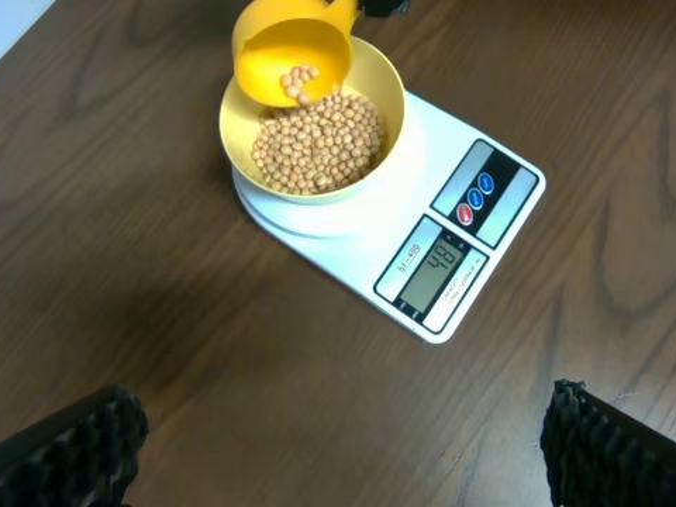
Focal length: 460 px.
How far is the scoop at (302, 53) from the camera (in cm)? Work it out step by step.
Physical size ≈ 6.3 cm
Edges: (234, 53), (352, 53)
Size in the image = 352 − 234 = 118 px
Depth = focal length × physical size ÷ size in the image = 460 × 6.3 ÷ 118 = 24.6 cm
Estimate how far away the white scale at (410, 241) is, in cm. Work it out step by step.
Physical size ≈ 15.0 cm
Edges: (329, 273), (439, 109)
Size in the image = √((439 − 329)² + (273 − 109)²) = 197 px
Depth = focal length × physical size ÷ size in the image = 460 × 15.0 ÷ 197 = 35.0 cm
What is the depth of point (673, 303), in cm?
31.2
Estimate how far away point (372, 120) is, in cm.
32.3
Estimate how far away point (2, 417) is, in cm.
32.6
